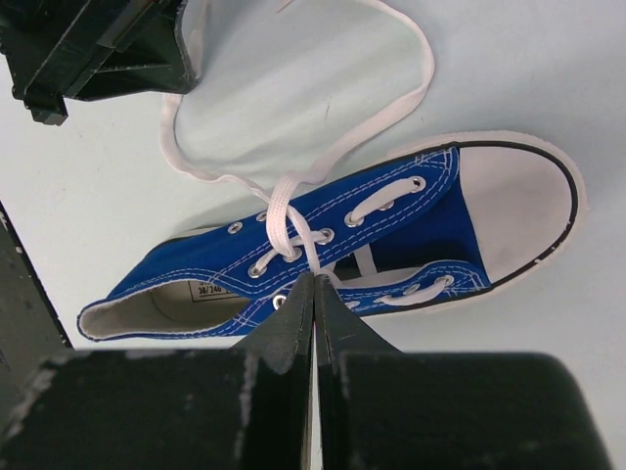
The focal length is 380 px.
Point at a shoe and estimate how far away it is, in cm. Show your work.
Position in the image: (440, 225)
Edge pixels: (91, 339), (580, 177)
Apparent size = √((580 - 91)² + (339 - 177)²) = 515 px
Real size ≈ 24.6 cm
Distance from the camera = focal length × real size / apparent size = 380 × 24.6 / 515 = 18.2 cm
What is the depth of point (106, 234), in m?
0.272
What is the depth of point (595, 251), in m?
0.208
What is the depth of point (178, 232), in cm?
25.9
